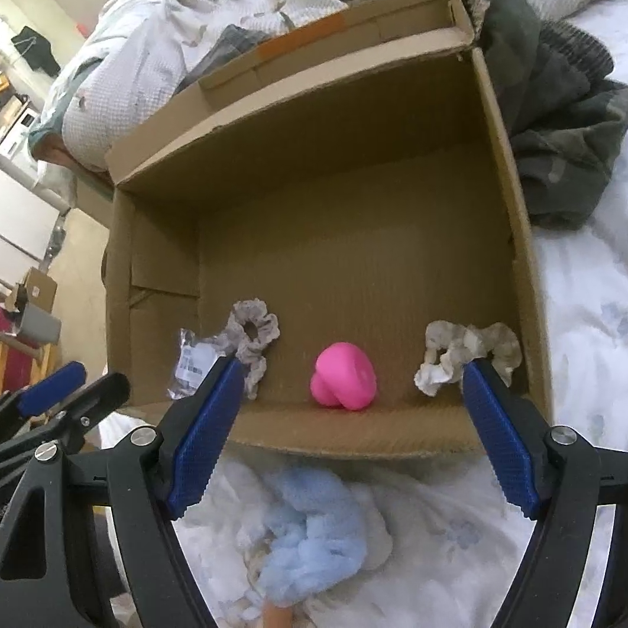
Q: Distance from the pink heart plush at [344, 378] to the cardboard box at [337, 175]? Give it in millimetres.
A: 157 mm
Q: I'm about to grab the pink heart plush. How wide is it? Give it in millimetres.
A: 39 mm
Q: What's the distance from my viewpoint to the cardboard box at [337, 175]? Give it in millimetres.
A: 283 mm
